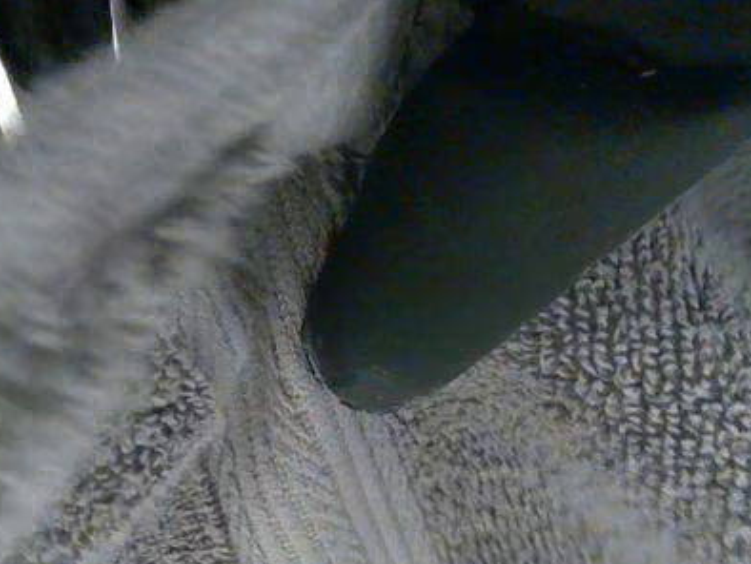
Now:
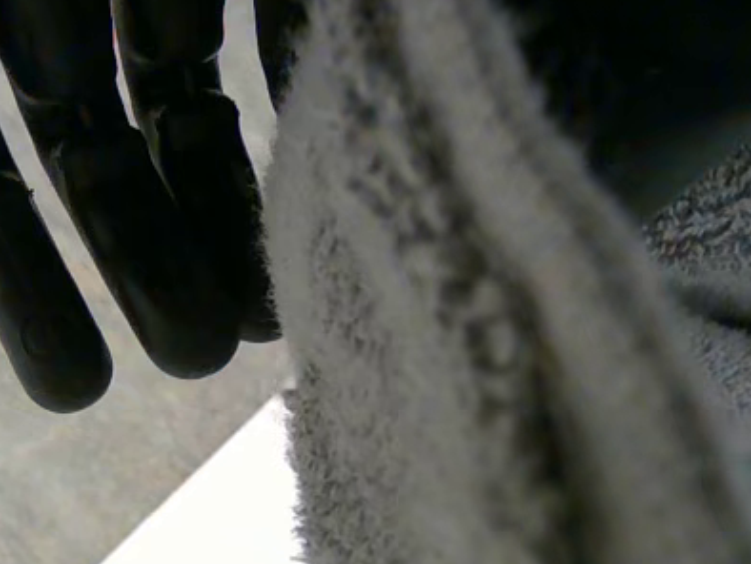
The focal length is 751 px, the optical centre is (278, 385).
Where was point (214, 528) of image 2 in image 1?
out of view
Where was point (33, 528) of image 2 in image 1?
out of view
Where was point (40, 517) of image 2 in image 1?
out of view
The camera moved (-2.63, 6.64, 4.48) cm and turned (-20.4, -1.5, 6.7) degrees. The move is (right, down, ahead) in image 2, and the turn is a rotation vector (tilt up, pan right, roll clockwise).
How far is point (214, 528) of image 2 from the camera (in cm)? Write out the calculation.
Same point in image 1: out of view, so can't triangulate
Depth ~ 57.4 cm
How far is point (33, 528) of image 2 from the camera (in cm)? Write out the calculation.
Same point in image 1: out of view, so can't triangulate
Depth ~ 65.6 cm
